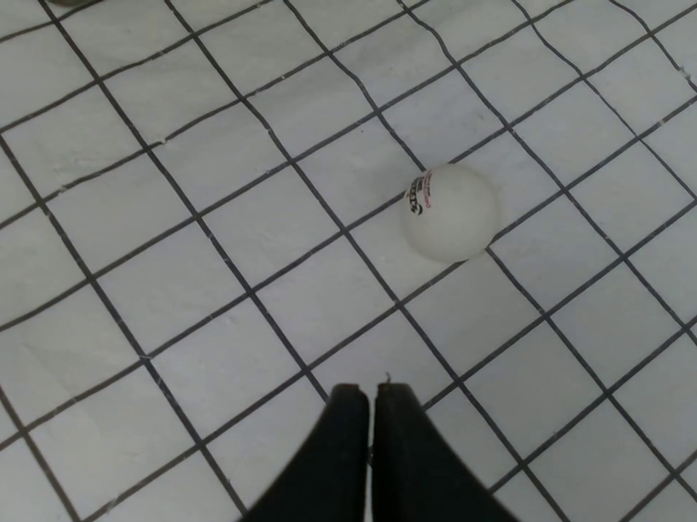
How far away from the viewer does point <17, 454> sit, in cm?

23.8 cm

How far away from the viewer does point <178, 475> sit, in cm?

24.2 cm

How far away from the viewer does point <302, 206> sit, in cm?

28.4 cm

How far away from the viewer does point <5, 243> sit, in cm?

26.6 cm

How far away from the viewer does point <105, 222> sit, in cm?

27.3 cm

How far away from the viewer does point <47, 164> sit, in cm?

28.0 cm

